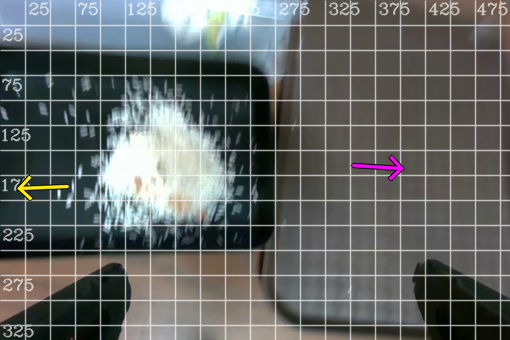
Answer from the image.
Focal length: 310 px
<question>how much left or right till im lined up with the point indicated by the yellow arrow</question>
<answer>left by 9 inches</answer>
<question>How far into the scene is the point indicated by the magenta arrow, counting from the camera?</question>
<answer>14 inches</answer>
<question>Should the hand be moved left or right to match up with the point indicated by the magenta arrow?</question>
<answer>right</answer>
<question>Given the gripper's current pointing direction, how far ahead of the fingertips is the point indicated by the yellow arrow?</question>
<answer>7 inches</answer>
